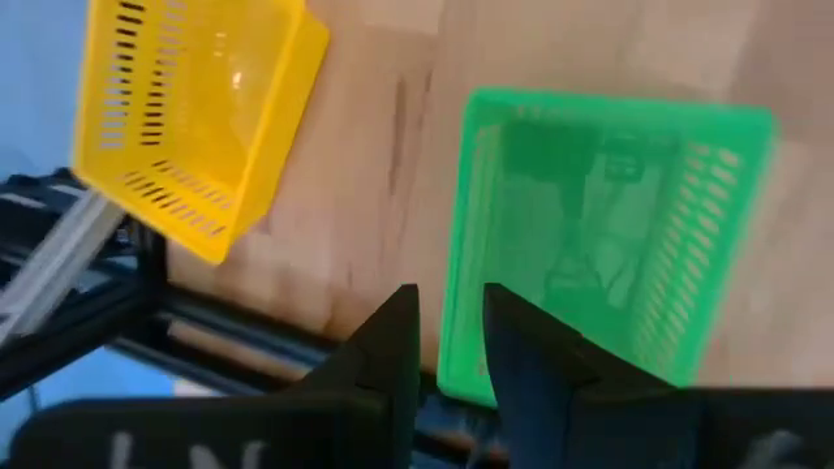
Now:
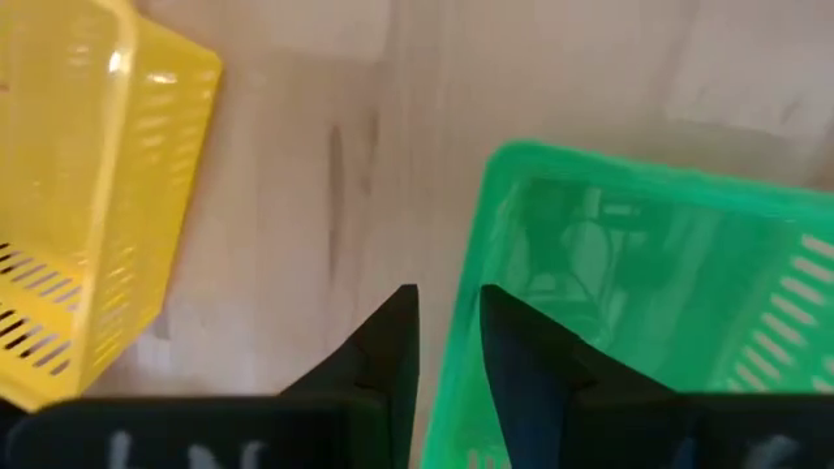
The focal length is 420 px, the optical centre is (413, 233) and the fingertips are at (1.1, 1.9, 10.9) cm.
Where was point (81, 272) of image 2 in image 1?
[233, 187]
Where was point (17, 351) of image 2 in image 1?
[189, 221]
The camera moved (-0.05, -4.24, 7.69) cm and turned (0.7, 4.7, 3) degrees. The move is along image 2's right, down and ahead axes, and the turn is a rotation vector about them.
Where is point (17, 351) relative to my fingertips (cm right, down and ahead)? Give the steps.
Same point in image 1: (189, 221)
Lens distortion: small
Corrected for the turn = (189, 221) rotated by (-0.7, -4.7, -3) degrees = (142, 239)
Shift in x = 142 - 17 = 125 px
Pixels from centre = 142 - 413 = -271 px
Depth = (focal length * move right - pixels from centre * move ahead) / shift = (420 * (-0.05) - (-271) * 7.69) / 125 = (-21 - (-2083.99)) / 125 = 2062.99 / 125 = 16.5 cm
Right of the camera: about -15.8 cm
Down from the camera: about 4.7 cm
Offset = (right, down, depth) - fingertips = (-15.8, 4.7, 16.5) - (1.1, 1.9, 10.9) = (-16.9, 2.8, 5.6) cm
Is that point where the fingertips would close? no
